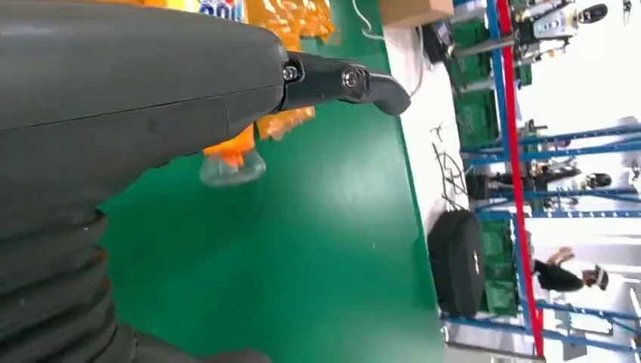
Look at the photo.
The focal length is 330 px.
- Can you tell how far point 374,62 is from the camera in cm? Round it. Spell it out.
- Seventy-five centimetres.
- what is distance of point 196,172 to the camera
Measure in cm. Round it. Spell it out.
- Thirty-five centimetres.
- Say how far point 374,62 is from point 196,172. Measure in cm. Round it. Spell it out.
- Fifty-four centimetres.
